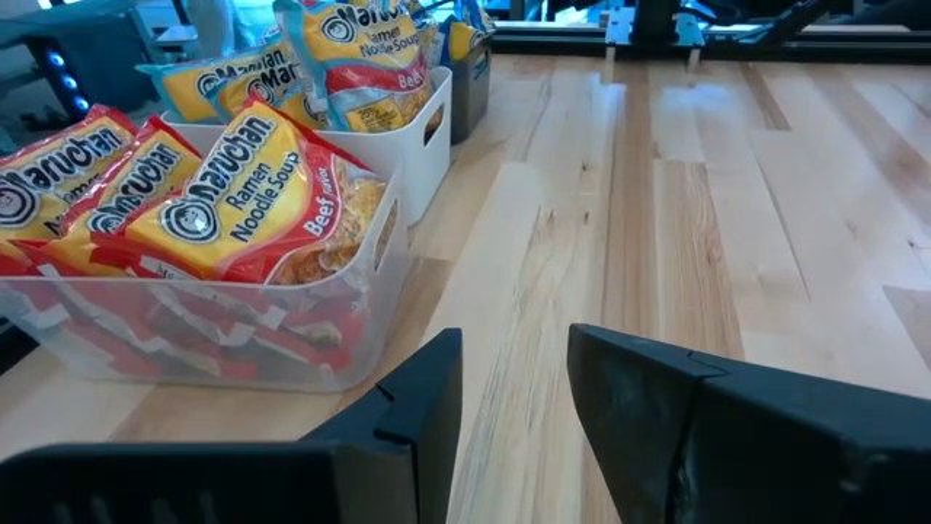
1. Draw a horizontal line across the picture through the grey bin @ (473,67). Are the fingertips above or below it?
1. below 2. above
1
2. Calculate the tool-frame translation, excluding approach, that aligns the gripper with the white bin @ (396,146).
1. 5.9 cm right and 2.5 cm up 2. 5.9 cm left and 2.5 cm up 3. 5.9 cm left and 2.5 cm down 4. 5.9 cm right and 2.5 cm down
2
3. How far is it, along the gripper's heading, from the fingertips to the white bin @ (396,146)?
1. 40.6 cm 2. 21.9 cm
2
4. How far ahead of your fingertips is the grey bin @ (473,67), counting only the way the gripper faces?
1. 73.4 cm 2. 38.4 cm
2
